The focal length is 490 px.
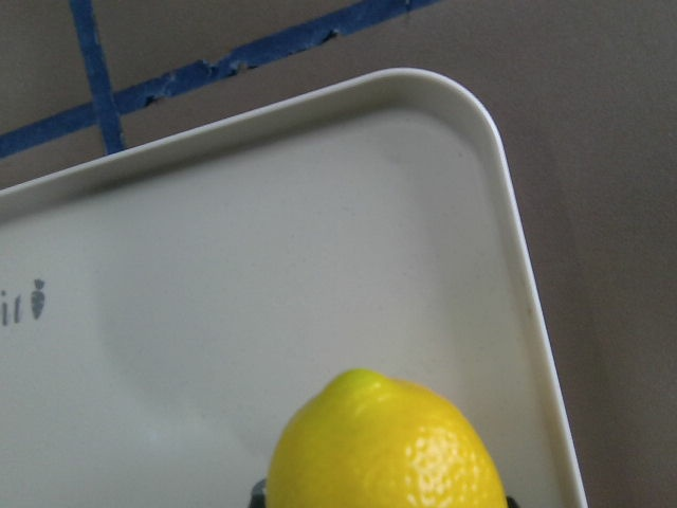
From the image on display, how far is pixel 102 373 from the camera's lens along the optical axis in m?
0.206

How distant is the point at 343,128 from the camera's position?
180mm

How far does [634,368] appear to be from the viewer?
0.535ft

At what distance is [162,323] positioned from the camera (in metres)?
0.199

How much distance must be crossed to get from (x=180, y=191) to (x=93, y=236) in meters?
0.044

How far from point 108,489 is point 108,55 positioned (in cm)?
18.2

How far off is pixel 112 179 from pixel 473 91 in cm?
14.3

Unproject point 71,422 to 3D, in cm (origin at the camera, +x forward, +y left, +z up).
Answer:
(21.0, 11.6, -7.3)

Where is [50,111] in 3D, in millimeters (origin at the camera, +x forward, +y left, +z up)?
(209, 124, 60)

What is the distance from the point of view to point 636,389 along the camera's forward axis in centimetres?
16.3

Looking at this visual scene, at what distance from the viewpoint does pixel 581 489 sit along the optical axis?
0.159 meters

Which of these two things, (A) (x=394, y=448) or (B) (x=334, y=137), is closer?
(A) (x=394, y=448)

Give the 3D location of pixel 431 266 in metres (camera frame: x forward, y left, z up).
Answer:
(0.175, -0.033, -0.005)

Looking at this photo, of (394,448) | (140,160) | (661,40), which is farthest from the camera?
(140,160)

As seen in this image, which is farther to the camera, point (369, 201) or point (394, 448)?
point (369, 201)

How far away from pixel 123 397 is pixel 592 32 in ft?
0.735

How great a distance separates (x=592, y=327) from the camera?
165 mm

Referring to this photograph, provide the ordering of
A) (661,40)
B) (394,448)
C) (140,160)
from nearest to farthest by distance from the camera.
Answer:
(394,448) → (661,40) → (140,160)

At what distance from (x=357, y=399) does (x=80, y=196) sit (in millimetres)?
146

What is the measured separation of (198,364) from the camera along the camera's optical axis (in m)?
0.196

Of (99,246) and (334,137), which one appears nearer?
(334,137)

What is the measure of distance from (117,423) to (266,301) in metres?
0.085

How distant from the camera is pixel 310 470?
129 mm
